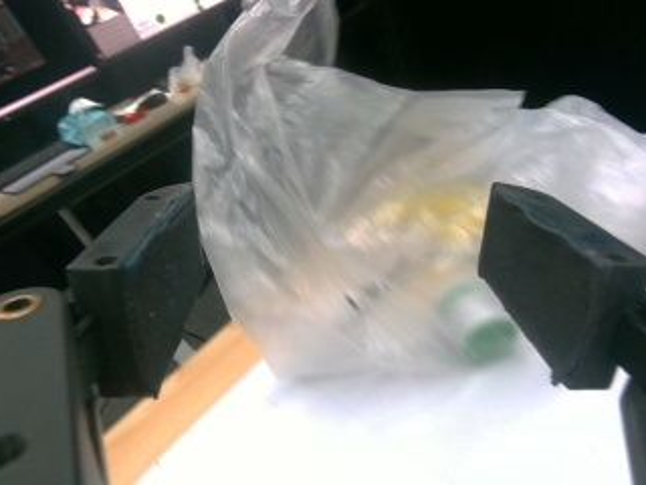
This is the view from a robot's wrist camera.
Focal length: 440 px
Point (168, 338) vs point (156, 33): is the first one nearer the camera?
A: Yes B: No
A
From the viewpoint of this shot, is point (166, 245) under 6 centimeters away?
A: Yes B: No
B
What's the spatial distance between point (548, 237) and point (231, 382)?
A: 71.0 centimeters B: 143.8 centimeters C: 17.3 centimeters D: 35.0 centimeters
D
